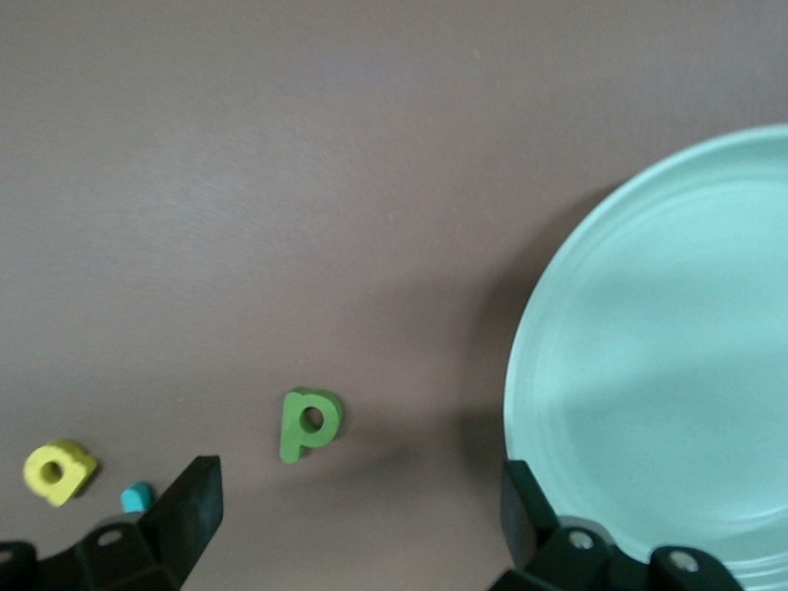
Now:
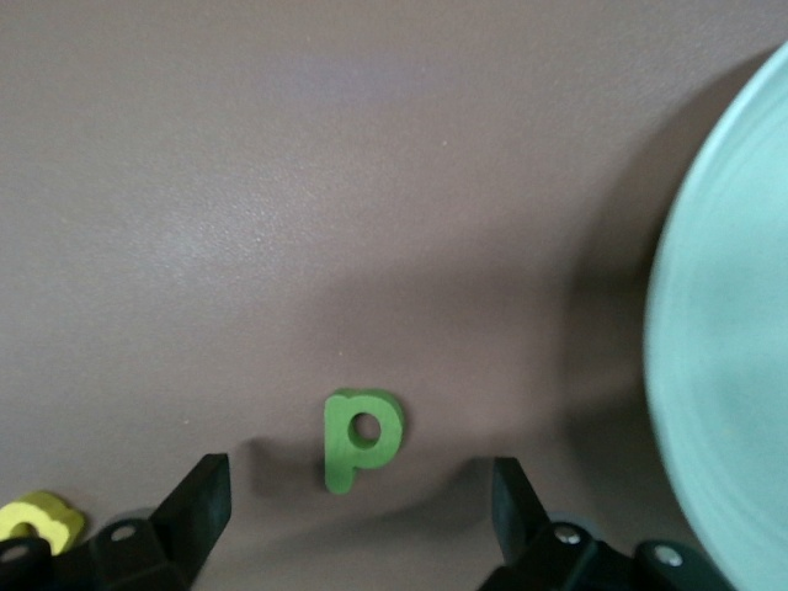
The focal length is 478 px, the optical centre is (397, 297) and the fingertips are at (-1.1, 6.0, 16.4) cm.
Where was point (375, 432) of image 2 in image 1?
[319, 421]
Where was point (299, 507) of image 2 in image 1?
[259, 471]
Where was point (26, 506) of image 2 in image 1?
[55, 449]
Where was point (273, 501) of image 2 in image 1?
[240, 465]
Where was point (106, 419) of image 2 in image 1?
[119, 391]
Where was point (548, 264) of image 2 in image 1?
[460, 309]
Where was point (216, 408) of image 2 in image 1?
[204, 391]
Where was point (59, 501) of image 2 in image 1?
[80, 448]
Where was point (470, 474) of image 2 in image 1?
[384, 457]
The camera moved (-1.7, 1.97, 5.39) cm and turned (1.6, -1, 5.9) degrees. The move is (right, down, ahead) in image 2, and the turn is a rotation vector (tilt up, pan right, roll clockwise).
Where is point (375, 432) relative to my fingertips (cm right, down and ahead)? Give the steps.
In image 1: (319, 421)
Lens distortion: small
Without the rotation = (319, 421) rotated by (-1.6, 1, -5.9) degrees = (341, 442)
Shift in x = 341 - 375 = -34 px
Pixels from centre = 341 - 397 = -56 px
Depth = (focal length * move right - pixels from centre * move ahead) / shift = (478 * (-1.7) - (-56) * 5.39) / (-34) = (-812.6 - (-301.84)) / (-34) = -510.76 / (-34) = 15.0 cm
Right of the camera = (x - centre x) * depth / focal length = (375 - 397) * 15.0 / 478 = -0.7 cm
Down from the camera = (y - centre y) * depth / focal length = (432 - 297) * 15.0 / 478 = 4.2 cm
Offset = (right, down, depth) - fingertips = (-0.7, 4.2, 15.0) - (-1.1, 6.0, 16.4) = (0.4, -1.8, -1.4) cm
Between the fingers? no
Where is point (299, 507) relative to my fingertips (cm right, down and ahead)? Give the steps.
In image 1: (259, 471)
Lens distortion: small
Without the rotation = (259, 471) rotated by (-1.6, 1, -5.9) degrees = (286, 498)
Shift in x = 286 - 299 = -13 px
Pixels from centre = 286 - 397 = -111 px
Depth = (focal length * move right - pixels from centre * move ahead) / shift = (478 * (-1.7) - (-111) * 5.39) / (-13) = (-812.6 - (-598.29)) / (-13) = -214.31 / (-13) = 16.5 cm
Right of the camera = (x - centre x) * depth / focal length = (299 - 397) * 16.5 / 478 = -3.4 cm
Down from the camera = (y - centre y) * depth / focal length = (507 - 297) * 16.5 / 478 = 7.2 cm
Offset = (right, down, depth) - fingertips = (-3.4, 7.2, 16.5) - (-1.1, 6.0, 16.4) = (-2.3, 1.2, 0.1) cm
Between the fingers? maybe
